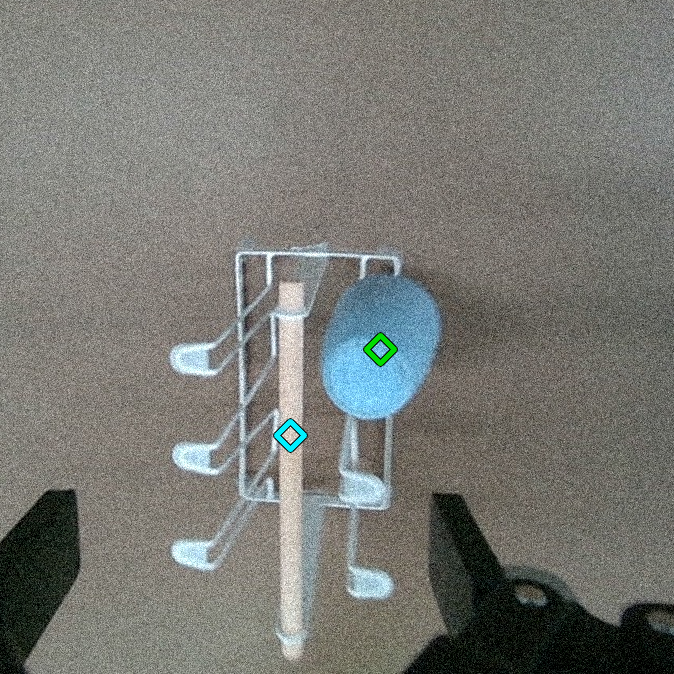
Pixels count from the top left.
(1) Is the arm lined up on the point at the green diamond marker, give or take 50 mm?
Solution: No
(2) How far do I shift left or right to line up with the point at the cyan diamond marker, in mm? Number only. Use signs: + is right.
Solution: 9
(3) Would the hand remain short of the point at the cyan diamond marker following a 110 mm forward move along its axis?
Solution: Yes
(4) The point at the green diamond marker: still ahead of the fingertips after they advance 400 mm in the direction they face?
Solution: No
